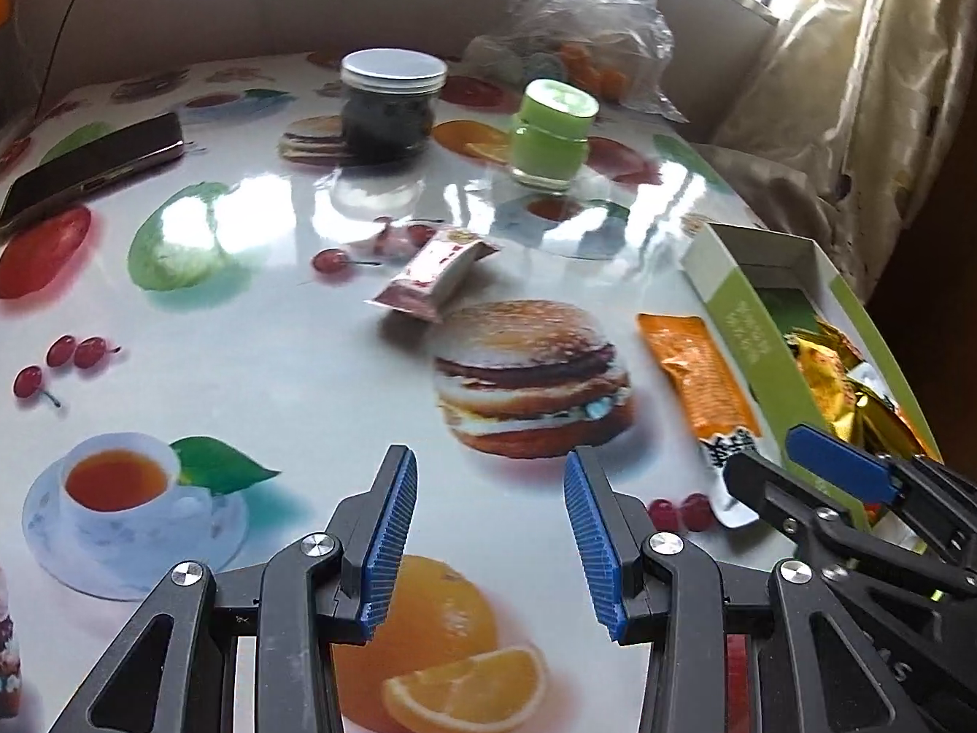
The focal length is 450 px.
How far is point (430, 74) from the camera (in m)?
0.248
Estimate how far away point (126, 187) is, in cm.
21.0
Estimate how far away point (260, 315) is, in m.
0.182
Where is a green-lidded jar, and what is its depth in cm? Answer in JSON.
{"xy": [552, 123], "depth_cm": 25.4}
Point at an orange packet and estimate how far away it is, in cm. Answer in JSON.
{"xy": [681, 344], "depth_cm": 22.5}
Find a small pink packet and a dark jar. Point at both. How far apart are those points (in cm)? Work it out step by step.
Small pink packet: at (430, 278), depth ≈ 19.2 cm
Dark jar: at (389, 87), depth ≈ 24.0 cm
Difference in the image plane ≈ 13.5 cm
Depth difference = 24.0 - 19.2 = 4.8 cm
Distance = √(difference in the image plane² + depth difference²) = √(13.5² + 4.8²) = 14.3 cm
